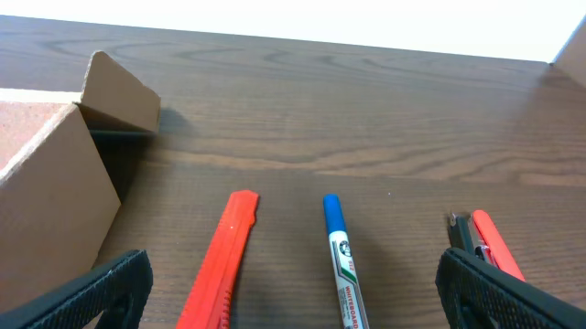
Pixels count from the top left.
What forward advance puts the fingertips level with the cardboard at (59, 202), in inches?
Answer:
2.8 inches along the approach axis.
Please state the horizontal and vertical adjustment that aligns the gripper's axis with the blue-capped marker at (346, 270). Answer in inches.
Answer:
Shift 1.5 inches to the right and 3.3 inches down.
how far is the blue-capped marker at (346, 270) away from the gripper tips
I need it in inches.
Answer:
The blue-capped marker at (346, 270) is 4.9 inches away.
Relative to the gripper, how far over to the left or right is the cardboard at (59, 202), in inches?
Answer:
About 5.2 inches to the left.
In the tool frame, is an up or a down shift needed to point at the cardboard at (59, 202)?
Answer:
In the gripper's frame, the vertical direction toward the cardboard at (59, 202) is down.
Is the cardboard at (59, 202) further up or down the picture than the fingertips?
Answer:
In the picture, the cardboard at (59, 202) appears further up.
